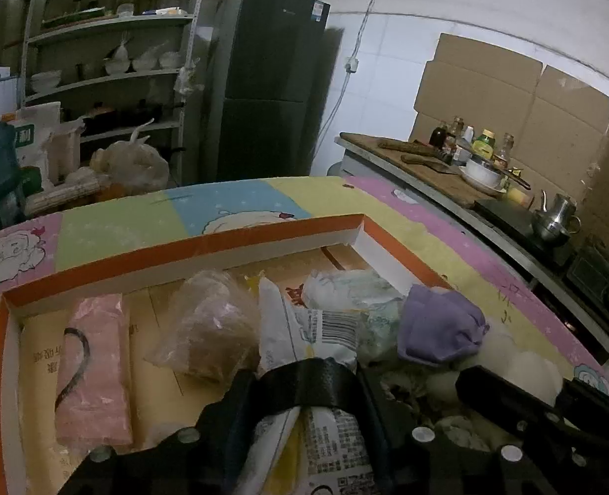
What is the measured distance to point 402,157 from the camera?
0.933 m

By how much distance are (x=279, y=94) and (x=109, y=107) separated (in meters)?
1.042

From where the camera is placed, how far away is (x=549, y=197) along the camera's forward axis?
0.937m

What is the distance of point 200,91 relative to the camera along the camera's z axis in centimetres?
172.6

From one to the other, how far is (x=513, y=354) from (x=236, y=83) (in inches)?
70.95

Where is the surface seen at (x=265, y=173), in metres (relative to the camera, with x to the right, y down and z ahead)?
(-0.260, -0.506, 2.007)

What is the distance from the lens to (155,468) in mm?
54

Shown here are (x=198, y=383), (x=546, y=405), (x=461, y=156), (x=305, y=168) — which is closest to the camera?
(x=546, y=405)

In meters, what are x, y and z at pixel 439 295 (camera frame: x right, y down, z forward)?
(0.072, 0.024, 0.148)

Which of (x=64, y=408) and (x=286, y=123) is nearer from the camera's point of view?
(x=64, y=408)

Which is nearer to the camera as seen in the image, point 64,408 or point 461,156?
point 64,408

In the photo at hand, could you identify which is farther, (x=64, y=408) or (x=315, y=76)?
(x=315, y=76)

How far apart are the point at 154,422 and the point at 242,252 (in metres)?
0.135

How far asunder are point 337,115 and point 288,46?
580mm

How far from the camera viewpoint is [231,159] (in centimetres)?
179.7

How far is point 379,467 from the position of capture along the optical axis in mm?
67

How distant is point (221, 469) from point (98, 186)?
912mm

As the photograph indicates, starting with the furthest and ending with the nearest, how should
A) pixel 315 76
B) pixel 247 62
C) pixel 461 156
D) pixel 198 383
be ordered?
pixel 315 76
pixel 247 62
pixel 461 156
pixel 198 383

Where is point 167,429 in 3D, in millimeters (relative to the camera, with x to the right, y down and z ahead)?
(-65, 81, 111)

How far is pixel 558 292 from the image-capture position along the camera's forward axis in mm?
539

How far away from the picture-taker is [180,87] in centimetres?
148.4

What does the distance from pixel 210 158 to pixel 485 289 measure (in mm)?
1831

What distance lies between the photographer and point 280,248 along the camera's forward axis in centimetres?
24.0
